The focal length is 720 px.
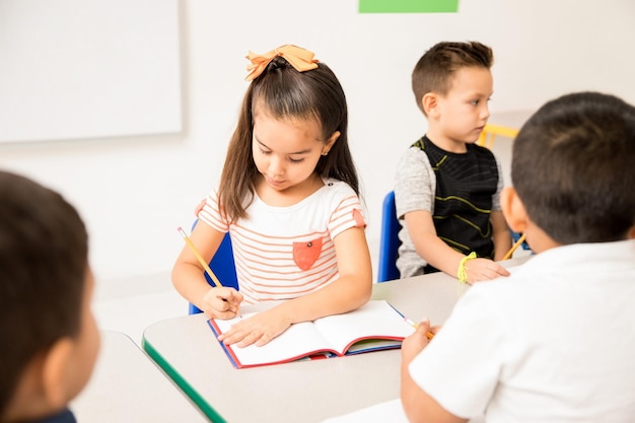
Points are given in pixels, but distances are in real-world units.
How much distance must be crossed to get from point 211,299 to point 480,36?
2.57 m

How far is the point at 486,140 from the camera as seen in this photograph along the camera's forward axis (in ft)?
12.3

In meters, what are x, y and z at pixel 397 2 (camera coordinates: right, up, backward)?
(0.35, 0.93, -3.19)

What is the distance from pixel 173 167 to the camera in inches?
115

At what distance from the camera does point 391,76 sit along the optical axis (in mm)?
3287

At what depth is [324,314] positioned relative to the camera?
133 centimetres

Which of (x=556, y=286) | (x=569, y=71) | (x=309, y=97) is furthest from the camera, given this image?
(x=569, y=71)

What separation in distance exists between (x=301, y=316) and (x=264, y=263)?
319mm

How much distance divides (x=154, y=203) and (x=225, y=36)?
28.8 inches

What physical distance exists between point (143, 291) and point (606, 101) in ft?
7.91

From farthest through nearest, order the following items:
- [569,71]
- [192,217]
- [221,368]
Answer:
1. [569,71]
2. [192,217]
3. [221,368]

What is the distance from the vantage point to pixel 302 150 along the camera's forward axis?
4.76 ft

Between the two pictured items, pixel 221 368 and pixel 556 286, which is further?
pixel 221 368

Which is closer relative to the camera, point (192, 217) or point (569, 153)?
point (569, 153)

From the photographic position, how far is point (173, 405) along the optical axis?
1038 millimetres

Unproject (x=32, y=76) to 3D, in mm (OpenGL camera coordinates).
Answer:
(-1004, 476, -2531)

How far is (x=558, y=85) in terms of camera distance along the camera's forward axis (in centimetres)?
384

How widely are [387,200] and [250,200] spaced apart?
46cm

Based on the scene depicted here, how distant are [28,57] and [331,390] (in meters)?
1.91

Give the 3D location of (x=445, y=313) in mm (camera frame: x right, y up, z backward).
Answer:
(251, -200, -1403)

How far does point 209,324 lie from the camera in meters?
1.31

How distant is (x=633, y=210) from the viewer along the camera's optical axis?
2.80 ft
